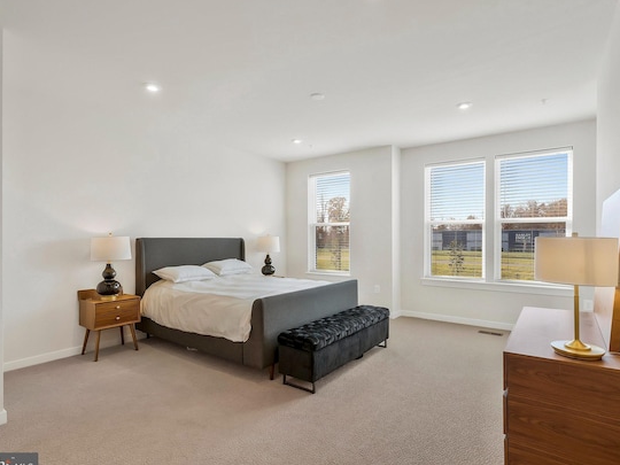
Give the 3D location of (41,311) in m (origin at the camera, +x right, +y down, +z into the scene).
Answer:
(-2.70, 0.80, 3.59)

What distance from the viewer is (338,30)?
91.7 inches

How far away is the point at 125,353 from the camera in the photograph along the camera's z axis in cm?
386

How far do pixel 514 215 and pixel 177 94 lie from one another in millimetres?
4363

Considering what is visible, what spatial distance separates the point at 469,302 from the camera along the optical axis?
4784mm

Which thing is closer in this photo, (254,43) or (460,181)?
(254,43)

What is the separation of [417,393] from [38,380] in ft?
10.8

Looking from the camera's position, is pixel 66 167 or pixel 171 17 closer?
pixel 171 17

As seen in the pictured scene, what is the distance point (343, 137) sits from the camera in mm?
4857

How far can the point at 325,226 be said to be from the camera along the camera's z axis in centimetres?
617

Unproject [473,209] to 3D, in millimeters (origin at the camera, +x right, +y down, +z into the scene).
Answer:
(2377, -332, 4835)

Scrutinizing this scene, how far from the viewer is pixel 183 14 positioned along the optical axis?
219 centimetres

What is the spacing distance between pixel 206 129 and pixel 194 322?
2.54 meters

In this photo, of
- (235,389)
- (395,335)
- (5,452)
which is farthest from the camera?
(395,335)

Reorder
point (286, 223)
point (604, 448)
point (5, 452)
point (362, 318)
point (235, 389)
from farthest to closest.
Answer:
point (286, 223)
point (362, 318)
point (235, 389)
point (5, 452)
point (604, 448)

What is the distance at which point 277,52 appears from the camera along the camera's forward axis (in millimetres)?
2626

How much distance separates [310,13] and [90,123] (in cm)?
307

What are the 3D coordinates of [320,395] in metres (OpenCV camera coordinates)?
(0.09, 1.31, 2.74)

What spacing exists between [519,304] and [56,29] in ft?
17.8

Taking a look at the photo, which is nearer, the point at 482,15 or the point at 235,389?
the point at 482,15

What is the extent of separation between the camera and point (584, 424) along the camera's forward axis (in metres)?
1.40

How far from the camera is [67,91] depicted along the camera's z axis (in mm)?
3435

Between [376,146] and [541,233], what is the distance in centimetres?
260
